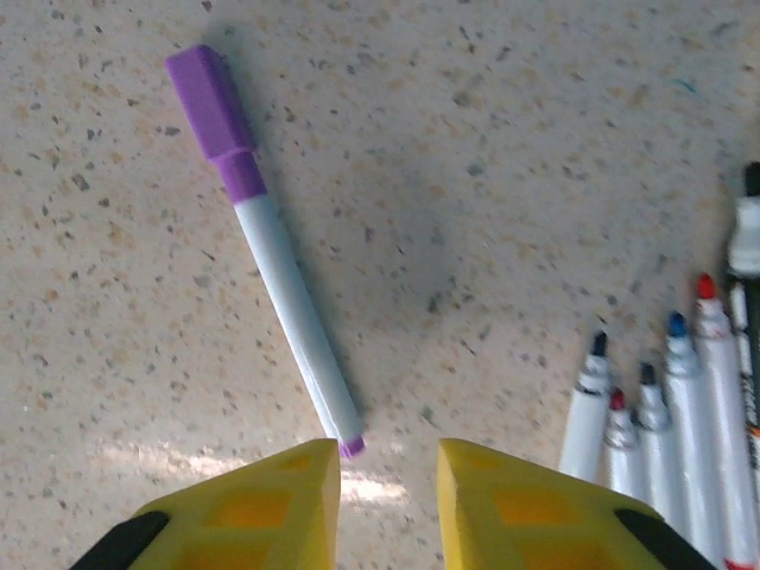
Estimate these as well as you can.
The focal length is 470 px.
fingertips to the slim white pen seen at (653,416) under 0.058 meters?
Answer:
no
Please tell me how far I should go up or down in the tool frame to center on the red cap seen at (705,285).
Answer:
up: 0.021 meters
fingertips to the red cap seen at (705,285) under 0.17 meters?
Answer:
yes
